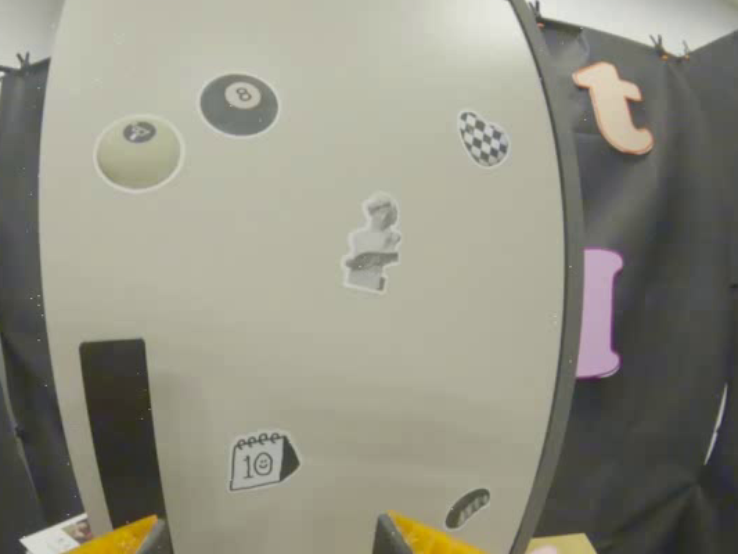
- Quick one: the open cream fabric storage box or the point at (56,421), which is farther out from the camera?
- no open cream fabric storage box in view
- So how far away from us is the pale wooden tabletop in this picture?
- not found
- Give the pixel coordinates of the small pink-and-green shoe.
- not visible
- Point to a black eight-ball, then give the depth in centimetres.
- (240,104), 23.4 centimetres
